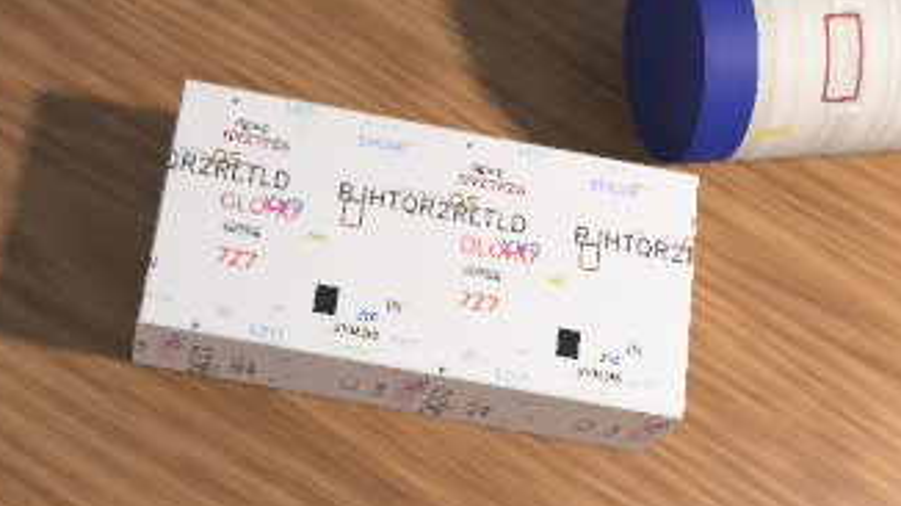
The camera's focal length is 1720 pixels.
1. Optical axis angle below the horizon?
66 degrees
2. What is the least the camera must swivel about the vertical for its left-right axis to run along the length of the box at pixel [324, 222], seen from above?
7 degrees
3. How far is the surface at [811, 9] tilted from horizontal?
8 degrees
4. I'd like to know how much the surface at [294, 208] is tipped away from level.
0 degrees
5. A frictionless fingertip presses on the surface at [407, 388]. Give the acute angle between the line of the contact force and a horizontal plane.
0 degrees
